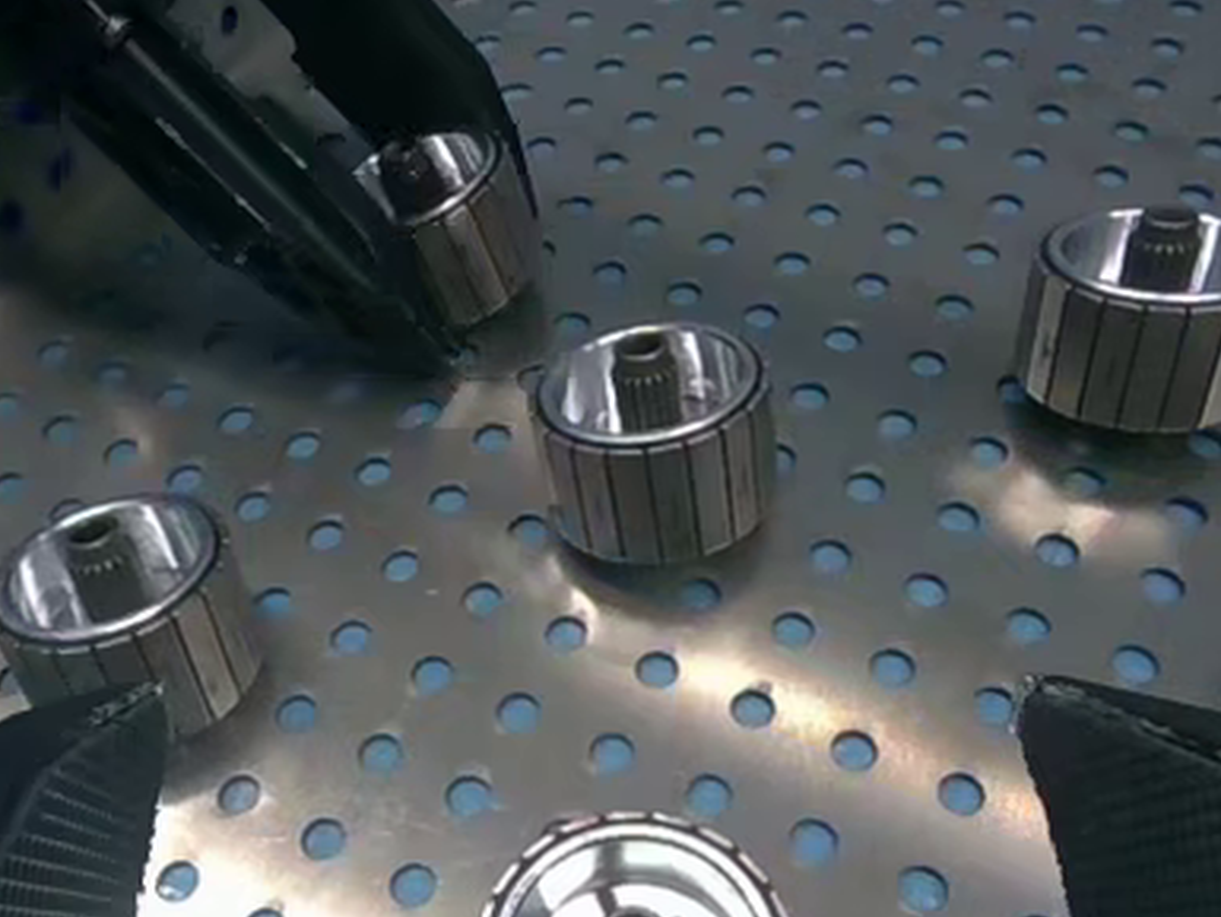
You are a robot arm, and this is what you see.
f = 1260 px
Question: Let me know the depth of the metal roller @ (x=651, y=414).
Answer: 20.0 cm.

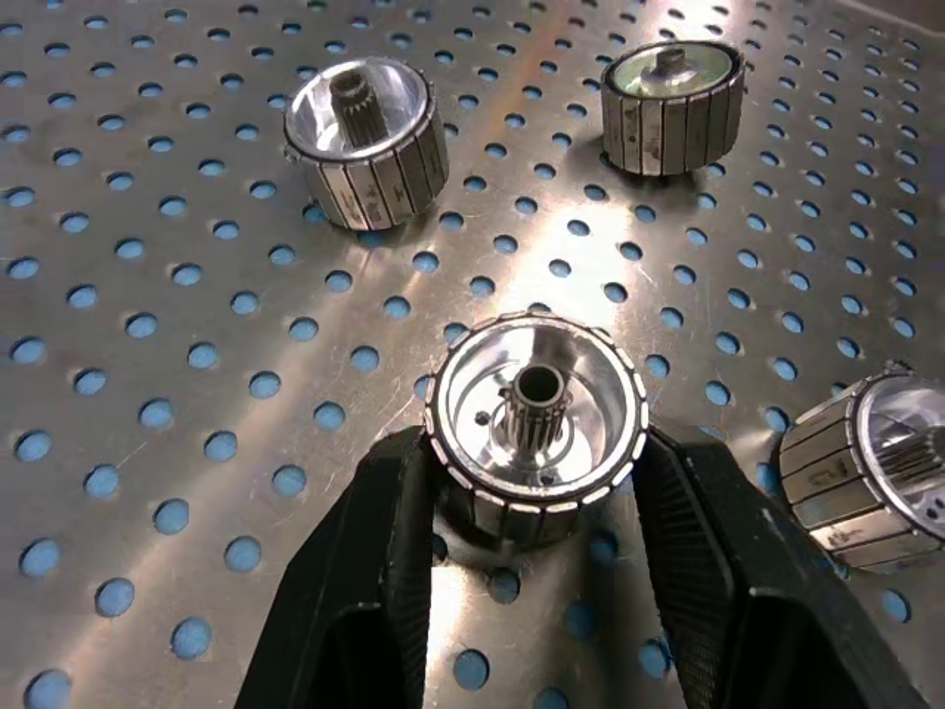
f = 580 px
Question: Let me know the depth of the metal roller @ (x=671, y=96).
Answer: 14.9 cm.

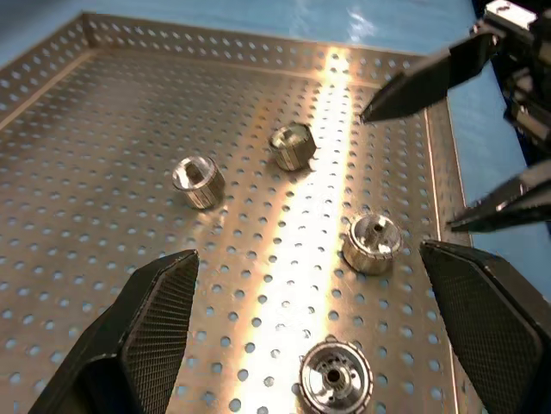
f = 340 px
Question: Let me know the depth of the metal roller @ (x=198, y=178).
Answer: 26.7 cm.

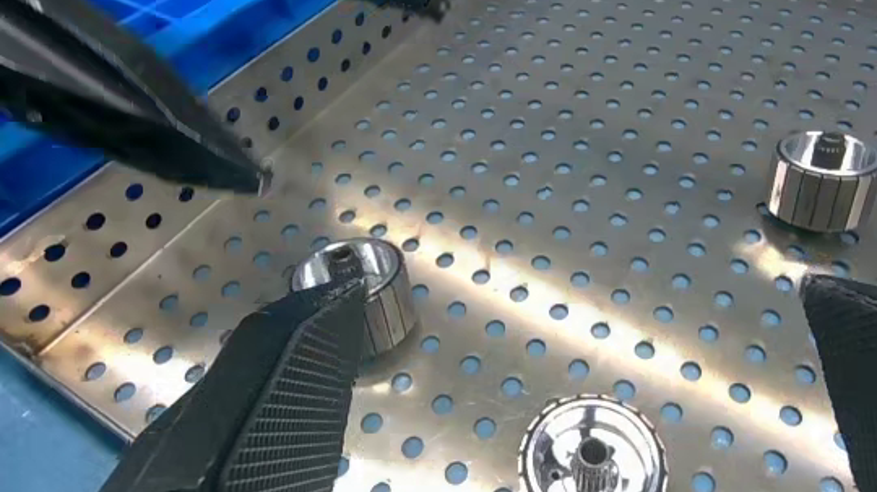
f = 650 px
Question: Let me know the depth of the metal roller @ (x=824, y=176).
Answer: 22.6 cm.

